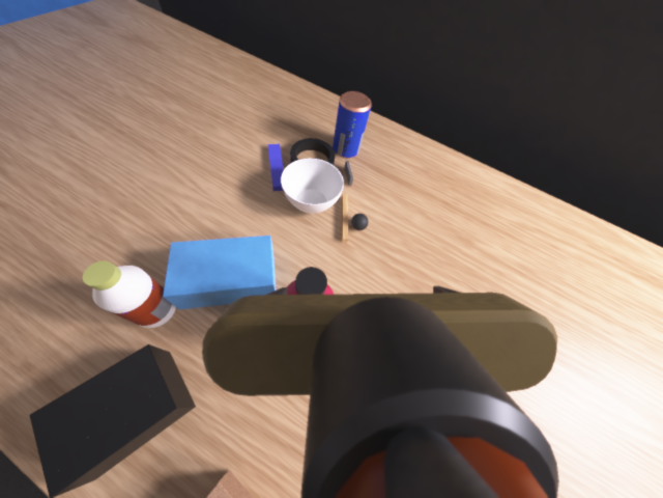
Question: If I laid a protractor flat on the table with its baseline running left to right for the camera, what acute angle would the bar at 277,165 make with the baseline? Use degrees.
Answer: 79

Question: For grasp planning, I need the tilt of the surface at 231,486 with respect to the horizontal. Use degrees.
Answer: 90

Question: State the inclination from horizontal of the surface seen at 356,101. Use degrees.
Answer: 0

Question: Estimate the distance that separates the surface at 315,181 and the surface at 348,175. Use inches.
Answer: 3

